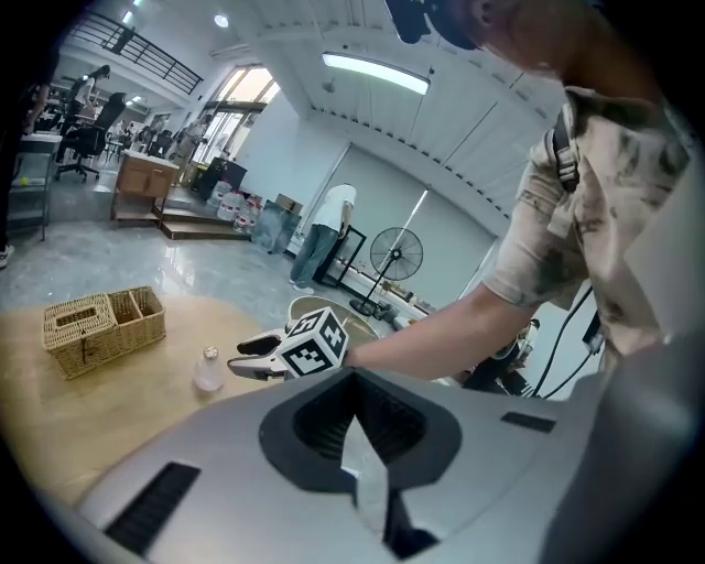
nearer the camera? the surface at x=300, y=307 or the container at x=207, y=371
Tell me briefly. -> The container at x=207, y=371.
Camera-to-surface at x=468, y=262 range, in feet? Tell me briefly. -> About 10.3 ft from the camera.
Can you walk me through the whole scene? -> A person in a patterned short-sleeved shirt leans in from the right, reaching toward a light wooden table that holds a woven basket and a small clear object, with a gripper carrying a black-and-white marker cube close by. Behind them is a big, bright room with a shiny grey floor, a large standing fan, and another person in a white top. Further back on the left are office chairs, a wooden cabinet, large water bottles and an upper level with a railing.
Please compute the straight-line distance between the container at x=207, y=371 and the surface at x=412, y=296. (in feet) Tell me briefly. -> approx 11.5 ft
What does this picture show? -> It is a tilted fisheye view of a spacious workshop-like room, where someone reaches over a table with a wicker basket on it while a gripper's jaws fill the foreground.
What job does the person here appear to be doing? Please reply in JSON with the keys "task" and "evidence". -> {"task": "apparently handling or moving items on a table with a gripper device", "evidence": "an arm reaches toward the table, with a gripper bearing a black-and-white patterned cube near a small clear object"}
